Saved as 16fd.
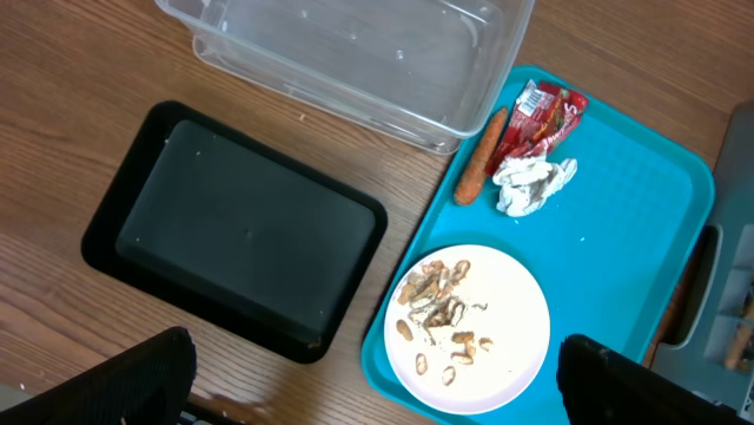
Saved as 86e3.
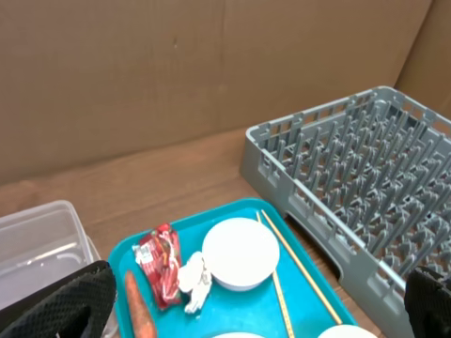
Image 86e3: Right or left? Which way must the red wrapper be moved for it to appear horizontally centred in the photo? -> Right.
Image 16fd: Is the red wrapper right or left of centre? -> Right.
